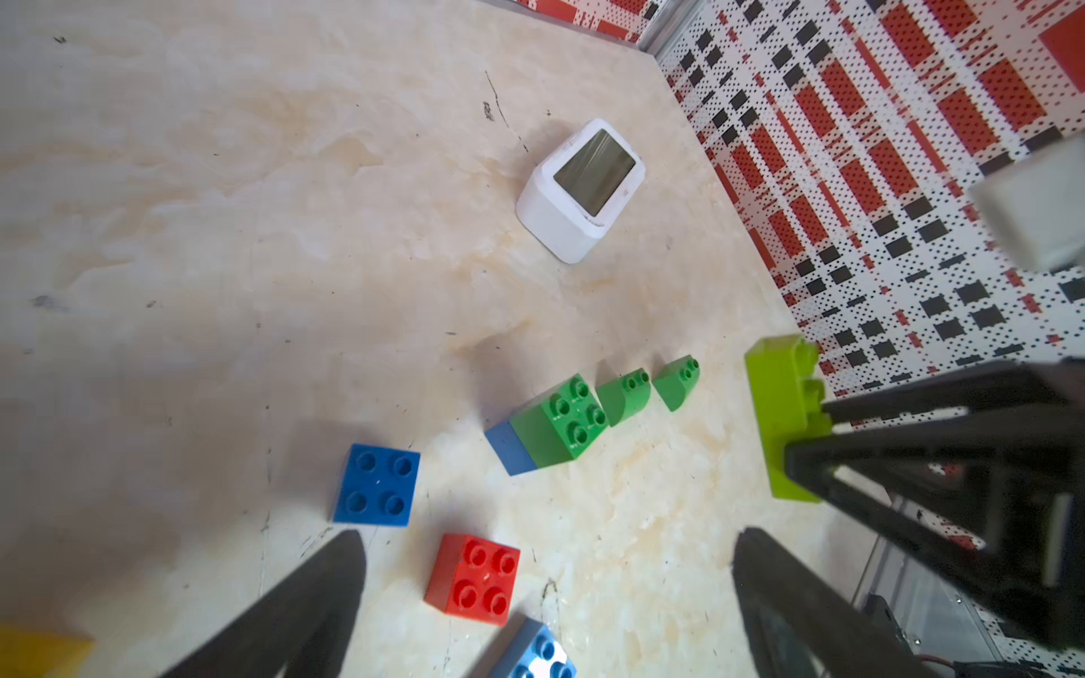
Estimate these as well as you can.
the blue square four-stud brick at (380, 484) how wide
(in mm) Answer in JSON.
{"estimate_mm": 32}
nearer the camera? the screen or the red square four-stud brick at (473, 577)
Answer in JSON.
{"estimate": "red square four-stud brick"}
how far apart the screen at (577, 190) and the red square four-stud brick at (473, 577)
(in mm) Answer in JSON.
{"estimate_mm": 263}
